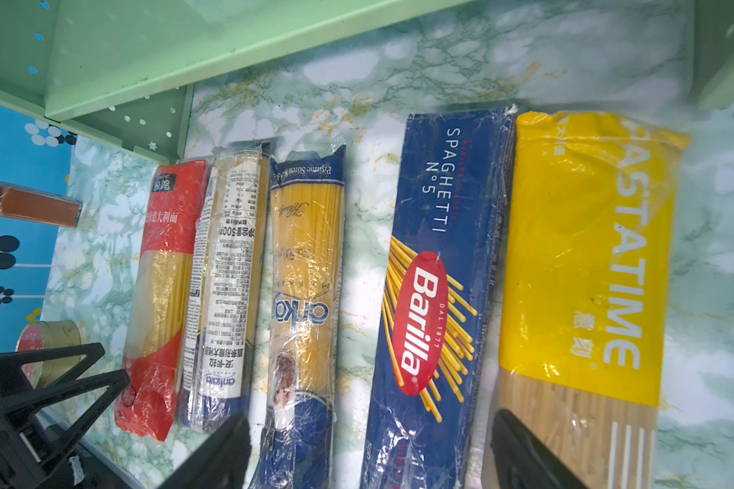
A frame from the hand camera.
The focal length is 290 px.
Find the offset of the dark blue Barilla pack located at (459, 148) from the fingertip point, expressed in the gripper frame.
right: 2.4 inches, up: 2.4 inches and forward: 5.6 inches

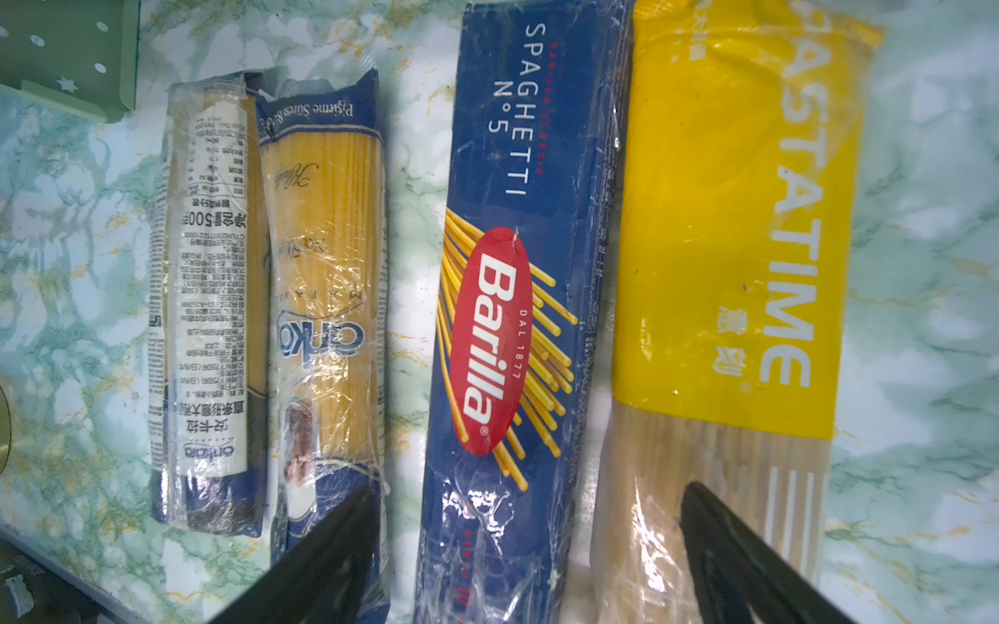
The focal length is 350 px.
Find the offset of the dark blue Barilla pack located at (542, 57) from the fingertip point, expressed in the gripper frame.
right: 0.3 inches, up: 4.2 inches and forward: 4.2 inches

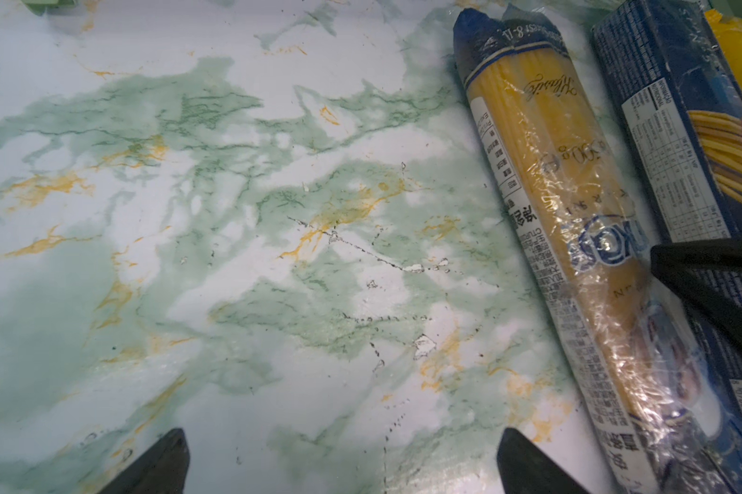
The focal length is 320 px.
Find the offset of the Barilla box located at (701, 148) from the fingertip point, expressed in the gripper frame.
right: 8.2 inches, up: 2.4 inches and forward: 5.0 inches

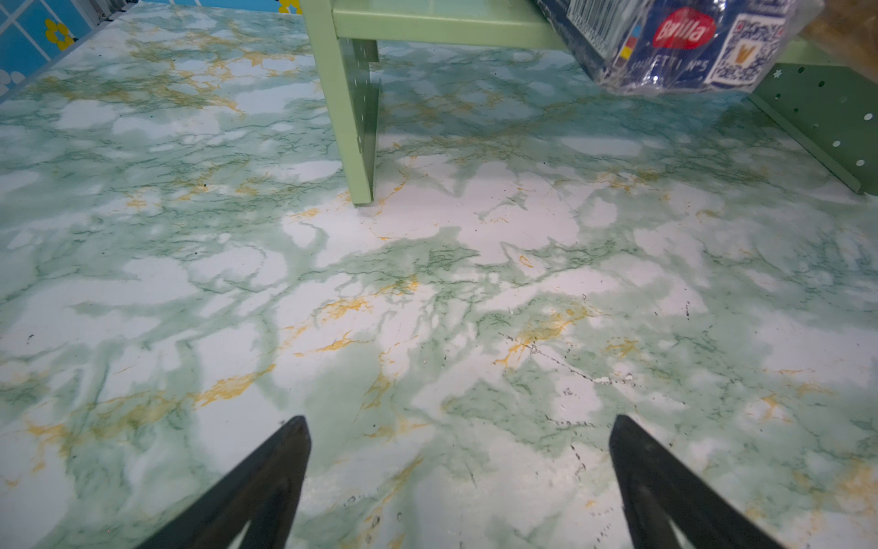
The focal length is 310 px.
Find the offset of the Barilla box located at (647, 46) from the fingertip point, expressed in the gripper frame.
right: 2.5 inches, up: 3.9 inches and forward: 2.3 inches

